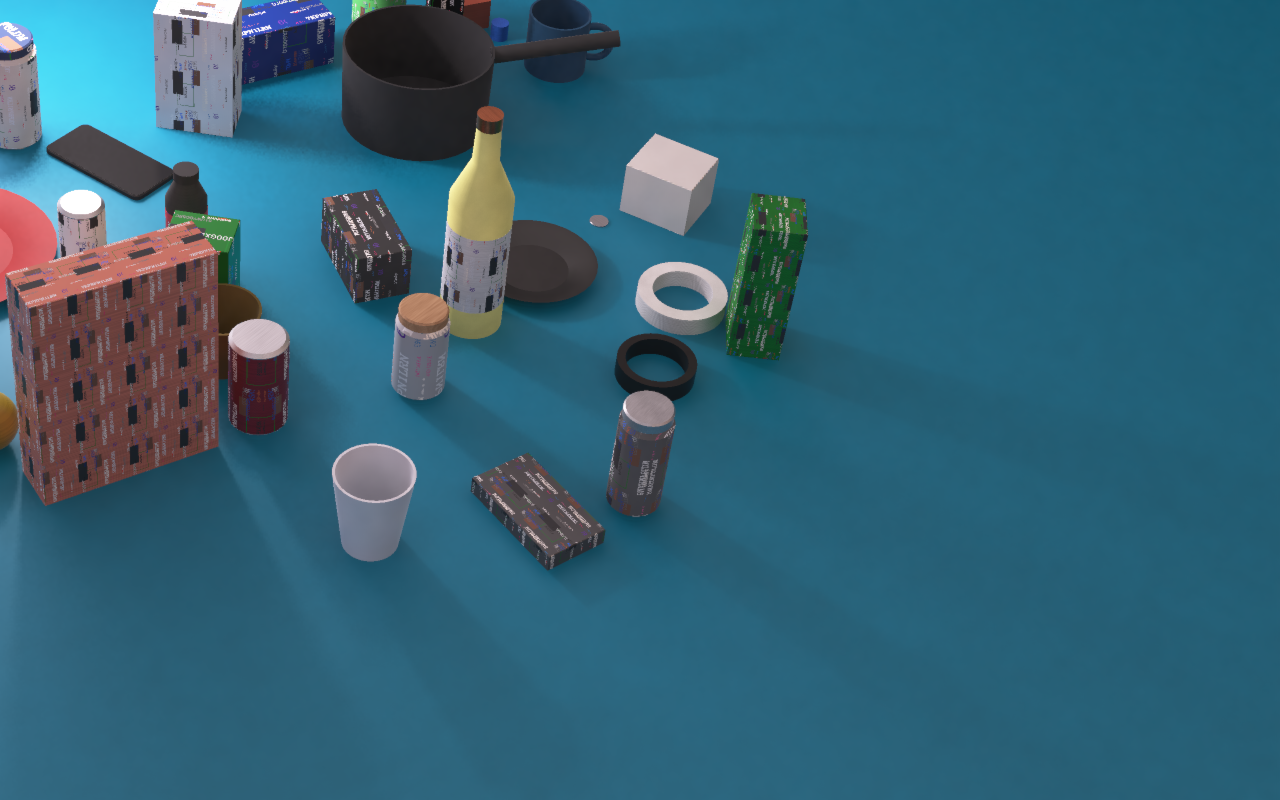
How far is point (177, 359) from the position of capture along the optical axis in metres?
2.213

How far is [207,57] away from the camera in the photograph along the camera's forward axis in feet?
8.772

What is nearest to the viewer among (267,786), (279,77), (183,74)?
(267,786)

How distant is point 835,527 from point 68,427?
0.842 meters

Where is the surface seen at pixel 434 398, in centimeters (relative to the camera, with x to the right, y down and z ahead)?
(-23.8, -0.2, 244.0)

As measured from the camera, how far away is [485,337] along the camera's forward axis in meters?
2.530

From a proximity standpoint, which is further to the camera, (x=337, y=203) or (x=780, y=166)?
(x=780, y=166)

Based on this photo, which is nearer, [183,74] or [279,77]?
[183,74]

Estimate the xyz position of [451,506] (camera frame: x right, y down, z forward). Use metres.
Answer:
(-0.207, 0.117, 2.315)

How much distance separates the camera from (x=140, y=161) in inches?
105.50

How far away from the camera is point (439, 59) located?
2.886 meters

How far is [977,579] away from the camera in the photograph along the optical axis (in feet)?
7.677

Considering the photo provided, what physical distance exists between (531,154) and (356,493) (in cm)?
72.6

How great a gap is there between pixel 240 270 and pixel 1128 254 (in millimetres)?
1173

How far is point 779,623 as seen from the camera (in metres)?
2.252

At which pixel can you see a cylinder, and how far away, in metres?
(499, 29), 2.991 metres

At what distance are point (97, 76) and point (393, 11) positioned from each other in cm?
40.5

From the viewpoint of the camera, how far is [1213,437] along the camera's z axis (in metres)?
2.572
